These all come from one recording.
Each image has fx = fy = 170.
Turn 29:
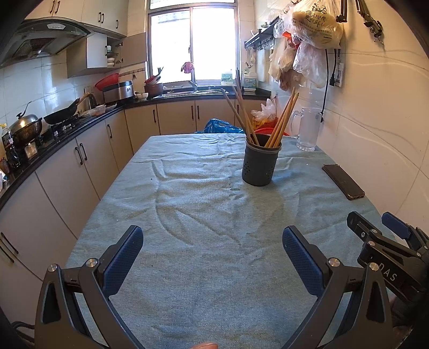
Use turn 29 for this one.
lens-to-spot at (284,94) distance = 105.3 cm
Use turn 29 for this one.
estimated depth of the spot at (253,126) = 131.5 cm
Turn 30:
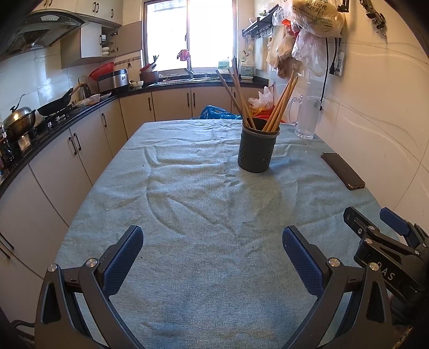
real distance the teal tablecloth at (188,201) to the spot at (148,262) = 12.6 cm
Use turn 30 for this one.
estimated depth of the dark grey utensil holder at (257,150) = 31.8 cm
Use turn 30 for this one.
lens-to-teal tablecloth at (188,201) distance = 28.3 cm
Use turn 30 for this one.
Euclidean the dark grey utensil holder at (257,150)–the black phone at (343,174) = 26.3 cm
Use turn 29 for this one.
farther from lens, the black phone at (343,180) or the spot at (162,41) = The spot at (162,41)
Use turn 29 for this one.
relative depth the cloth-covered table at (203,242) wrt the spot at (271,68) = -78.6 cm
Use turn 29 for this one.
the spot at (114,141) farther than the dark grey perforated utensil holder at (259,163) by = 89.8 cm
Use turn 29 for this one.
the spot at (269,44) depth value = 106.8 cm
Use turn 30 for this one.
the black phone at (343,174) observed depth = 33.8 cm
